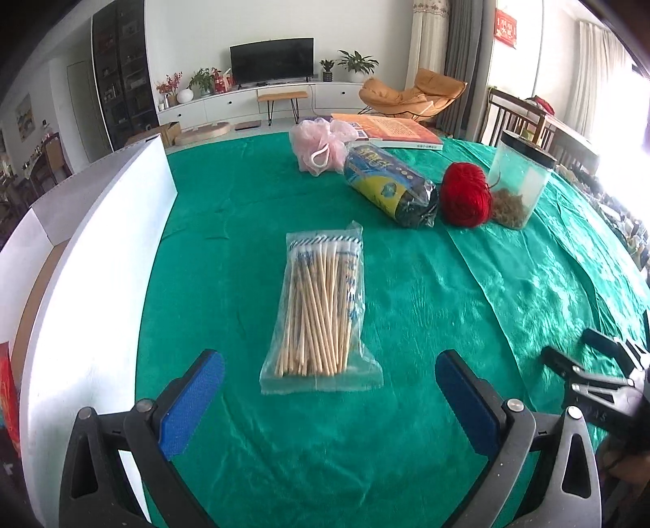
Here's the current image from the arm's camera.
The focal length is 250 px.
Operator: At which pixel can you see the tabletop, and how far away, in cm? Format: JSON
Robot: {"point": [406, 308], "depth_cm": 19.5}
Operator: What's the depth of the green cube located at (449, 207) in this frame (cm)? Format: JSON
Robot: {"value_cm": null}
Operator: Give a pixel on a blue-and-yellow wrapped roll, and its distance along the optical axis in cm. Format: JSON
Robot: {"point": [389, 185], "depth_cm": 23.1}
Operator: For the log: distance between the spot at (118, 232) and the spot at (462, 305) (cm)? Format: JSON
Robot: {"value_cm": 30.5}
